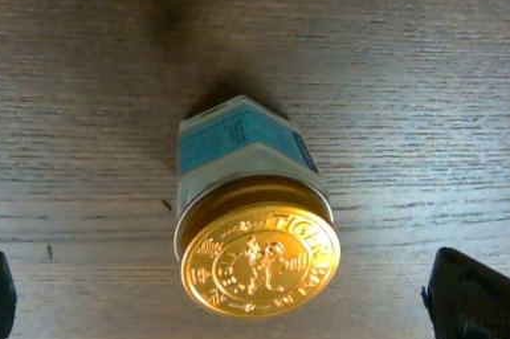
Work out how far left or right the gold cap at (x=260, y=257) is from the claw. For the gold cap at (x=260, y=257): 1 cm to the right.
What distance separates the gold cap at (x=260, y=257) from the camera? Roughly 10 cm from the viewpoint.
